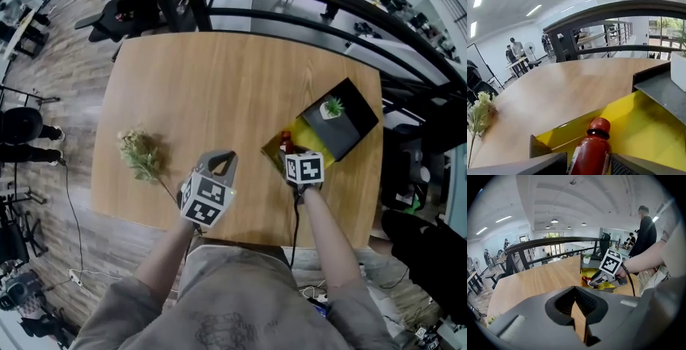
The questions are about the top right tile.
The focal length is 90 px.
Estimate the distance from the camera to pixel (517, 159). In inches, please. Leave out the unit.

5.9

So how far away from us is the open yellow cardboard box at (656, 134) in this picture, in inches? Leave out the unit.

4.1

What's the z-distance of pixel (658, 77) from the camera, in inches? Leave out the unit.

5.2

